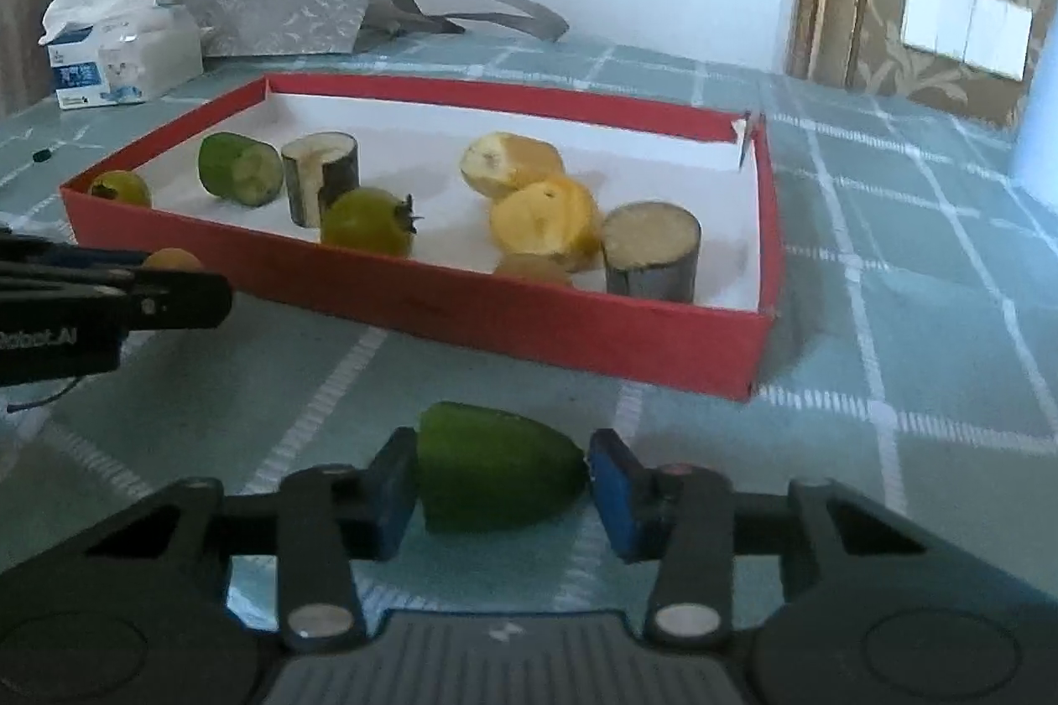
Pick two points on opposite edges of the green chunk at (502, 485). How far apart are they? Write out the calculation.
True span: about 3.0 cm
Endpoints: (502, 410), (502, 531)
Span in the image = 531 - 410 = 121 px
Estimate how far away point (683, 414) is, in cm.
19.1
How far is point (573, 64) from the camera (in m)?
0.537
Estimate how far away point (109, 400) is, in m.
0.187
